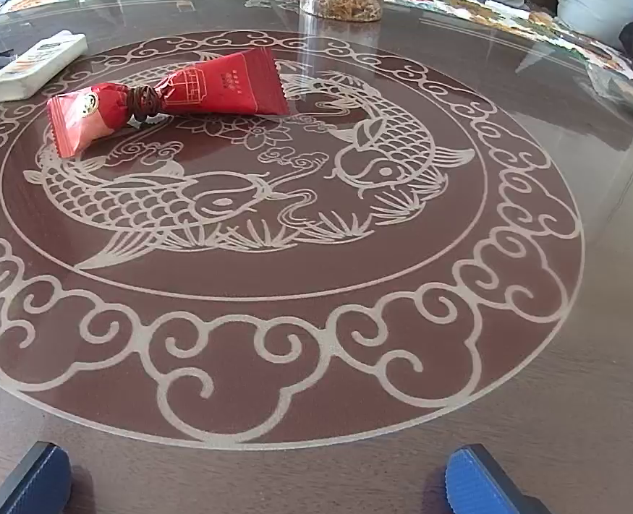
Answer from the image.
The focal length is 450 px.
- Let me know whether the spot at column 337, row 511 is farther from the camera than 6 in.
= No
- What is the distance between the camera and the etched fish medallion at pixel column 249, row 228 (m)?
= 0.166
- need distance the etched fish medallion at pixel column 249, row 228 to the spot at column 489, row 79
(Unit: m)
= 0.258
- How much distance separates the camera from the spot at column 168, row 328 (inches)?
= 5.2
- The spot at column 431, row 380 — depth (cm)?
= 13.0
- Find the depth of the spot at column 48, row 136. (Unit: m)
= 0.208
